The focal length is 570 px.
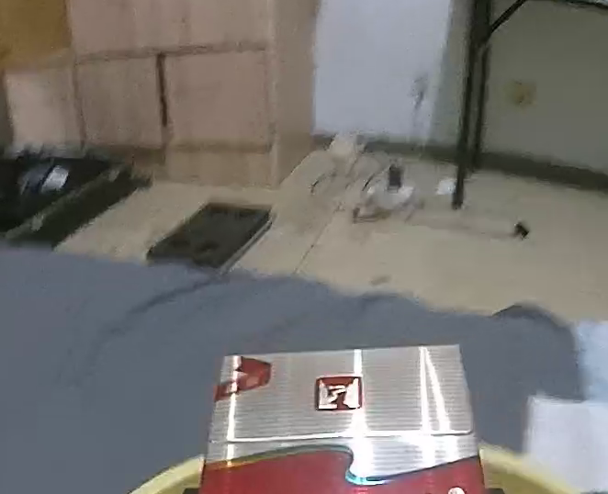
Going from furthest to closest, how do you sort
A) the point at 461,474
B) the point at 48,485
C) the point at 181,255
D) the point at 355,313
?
1. the point at 181,255
2. the point at 355,313
3. the point at 48,485
4. the point at 461,474

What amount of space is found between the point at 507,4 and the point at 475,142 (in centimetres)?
54.4

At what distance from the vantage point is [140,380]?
34.8 centimetres

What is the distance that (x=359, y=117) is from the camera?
2.116 meters

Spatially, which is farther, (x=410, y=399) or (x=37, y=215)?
(x=37, y=215)

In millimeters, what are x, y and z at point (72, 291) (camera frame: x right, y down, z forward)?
(-189, 30, 434)

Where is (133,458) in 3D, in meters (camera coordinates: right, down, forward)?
(-0.098, 0.116, 0.294)

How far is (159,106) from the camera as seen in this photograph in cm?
179.5

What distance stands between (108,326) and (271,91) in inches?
55.90

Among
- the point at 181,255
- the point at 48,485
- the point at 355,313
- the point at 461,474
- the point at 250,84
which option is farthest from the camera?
the point at 250,84

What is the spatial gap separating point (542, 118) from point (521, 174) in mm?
232

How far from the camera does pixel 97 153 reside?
1.921 metres

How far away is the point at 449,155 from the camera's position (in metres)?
2.091

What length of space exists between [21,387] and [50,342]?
0.153 ft

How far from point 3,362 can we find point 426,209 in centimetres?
149.5

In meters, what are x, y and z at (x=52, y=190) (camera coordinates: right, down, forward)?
(-0.748, -0.194, 1.581)

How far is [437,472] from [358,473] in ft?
0.050

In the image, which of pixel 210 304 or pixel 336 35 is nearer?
pixel 210 304

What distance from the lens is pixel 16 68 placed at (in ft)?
6.065

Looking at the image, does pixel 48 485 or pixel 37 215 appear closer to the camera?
pixel 48 485

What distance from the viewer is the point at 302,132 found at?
79.56 inches

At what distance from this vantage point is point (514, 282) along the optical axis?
1.365m

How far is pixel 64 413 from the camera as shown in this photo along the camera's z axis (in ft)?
1.061
